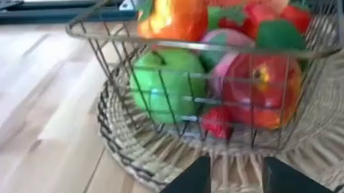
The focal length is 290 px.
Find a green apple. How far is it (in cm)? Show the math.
Location: (168, 89)
Opposite edges: (130, 86), (205, 86)
Size in pixels = 205 - 130 = 75 px
Actual size ≈ 7.4 cm
Depth = focal length * actual size / size in pixels = 290 * 7.4 / 75 = 28.6 cm
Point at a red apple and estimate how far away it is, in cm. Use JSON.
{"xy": [266, 89], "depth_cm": 24.5}
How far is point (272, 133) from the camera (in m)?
0.302
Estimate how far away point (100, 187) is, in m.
0.273
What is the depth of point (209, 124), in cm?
28.6
